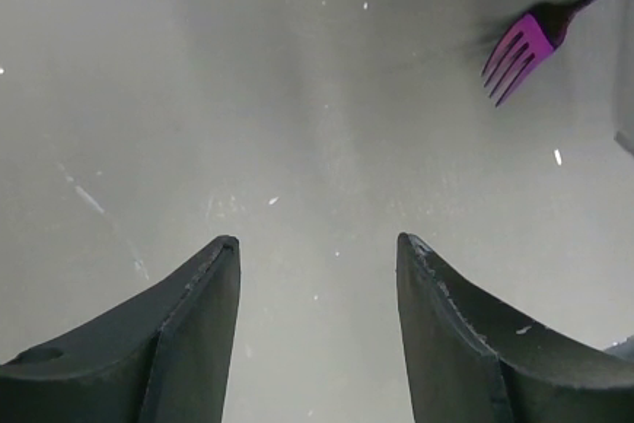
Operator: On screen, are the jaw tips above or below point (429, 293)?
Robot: above
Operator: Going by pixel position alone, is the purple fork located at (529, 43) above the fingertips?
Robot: yes
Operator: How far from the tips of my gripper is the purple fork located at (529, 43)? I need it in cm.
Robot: 16.8 centimetres
